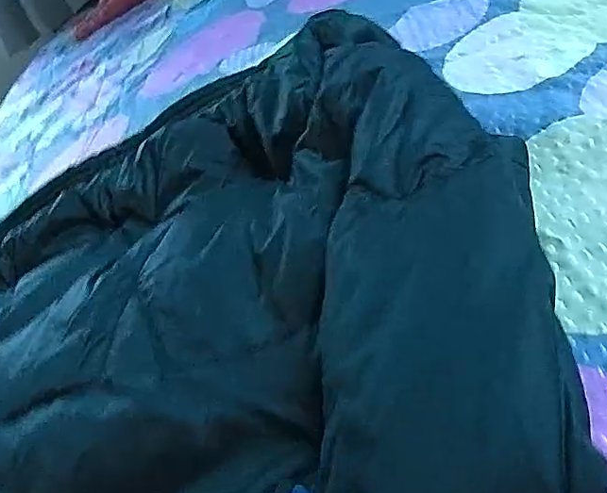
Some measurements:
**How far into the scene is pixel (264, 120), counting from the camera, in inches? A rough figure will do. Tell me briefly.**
The distance between the lens and pixel (264, 120) is 9 in.

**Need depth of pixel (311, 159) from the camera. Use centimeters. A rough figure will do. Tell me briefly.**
The depth of pixel (311, 159) is 20 cm.

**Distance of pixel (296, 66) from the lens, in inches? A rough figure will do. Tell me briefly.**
Pixel (296, 66) sits 9 in from the camera.

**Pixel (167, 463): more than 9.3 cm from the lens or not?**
yep

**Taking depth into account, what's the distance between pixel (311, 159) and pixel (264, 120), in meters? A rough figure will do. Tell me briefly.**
The vector from pixel (311, 159) to pixel (264, 120) has a length of 0.04 m.

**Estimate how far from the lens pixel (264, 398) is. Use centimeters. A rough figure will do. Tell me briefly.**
Measured from the camera, pixel (264, 398) is 15 cm away.

